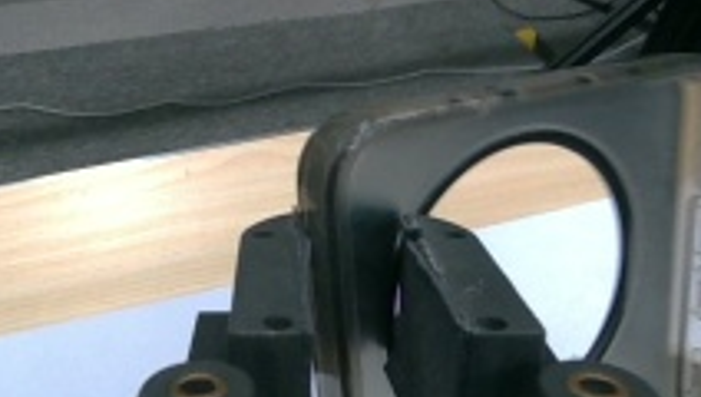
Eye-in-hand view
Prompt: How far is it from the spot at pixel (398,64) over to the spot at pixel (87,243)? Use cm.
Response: 131 cm

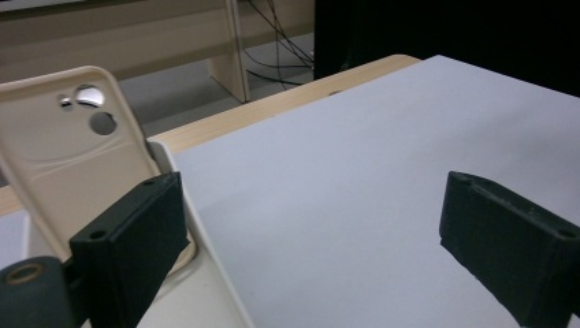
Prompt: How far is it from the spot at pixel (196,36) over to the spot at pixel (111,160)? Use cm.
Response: 149 cm

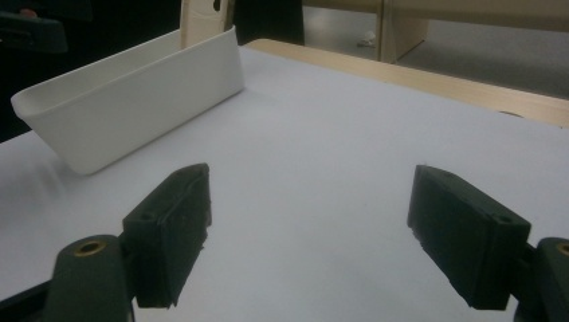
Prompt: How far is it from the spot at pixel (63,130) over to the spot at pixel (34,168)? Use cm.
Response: 13 cm

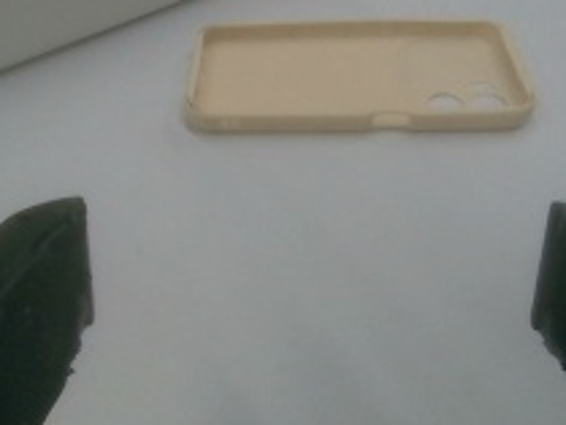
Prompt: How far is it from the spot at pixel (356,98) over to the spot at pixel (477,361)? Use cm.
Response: 14 cm

